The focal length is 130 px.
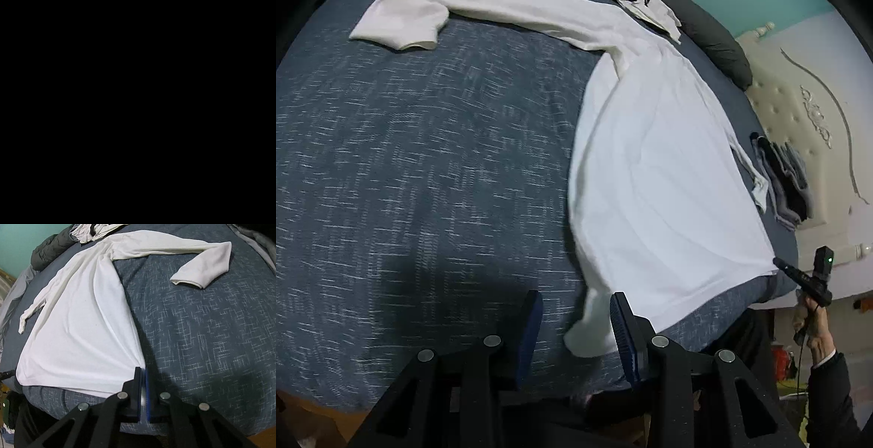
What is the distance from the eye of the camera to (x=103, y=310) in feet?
0.725

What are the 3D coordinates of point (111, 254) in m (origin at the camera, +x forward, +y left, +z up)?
(0.334, 0.086, 0.258)

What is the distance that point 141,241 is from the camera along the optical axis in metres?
0.311

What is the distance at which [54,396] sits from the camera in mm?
197

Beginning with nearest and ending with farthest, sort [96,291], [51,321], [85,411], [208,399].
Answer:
[85,411] → [208,399] → [96,291] → [51,321]

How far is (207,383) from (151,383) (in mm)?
66

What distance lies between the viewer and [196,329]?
0.148 m

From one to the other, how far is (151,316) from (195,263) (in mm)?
125

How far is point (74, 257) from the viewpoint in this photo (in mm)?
484

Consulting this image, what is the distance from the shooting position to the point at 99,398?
0.528 ft

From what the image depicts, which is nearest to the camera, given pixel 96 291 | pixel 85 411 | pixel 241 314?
pixel 85 411

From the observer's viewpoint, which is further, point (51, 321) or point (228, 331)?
point (51, 321)

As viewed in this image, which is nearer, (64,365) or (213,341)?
(213,341)

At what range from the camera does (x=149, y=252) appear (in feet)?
0.885

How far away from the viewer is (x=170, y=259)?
0.249 metres

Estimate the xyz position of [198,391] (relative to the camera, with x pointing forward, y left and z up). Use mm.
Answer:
(114, -64, -59)

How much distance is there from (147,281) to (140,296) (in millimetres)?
43

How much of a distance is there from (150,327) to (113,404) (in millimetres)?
127

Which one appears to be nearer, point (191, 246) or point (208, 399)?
point (208, 399)

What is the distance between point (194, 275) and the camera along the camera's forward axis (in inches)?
6.65

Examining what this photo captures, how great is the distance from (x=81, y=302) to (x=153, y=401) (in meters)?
0.271

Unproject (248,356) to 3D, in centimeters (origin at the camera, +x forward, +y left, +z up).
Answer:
(10.3, -13.0, -2.3)

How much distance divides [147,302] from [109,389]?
149mm
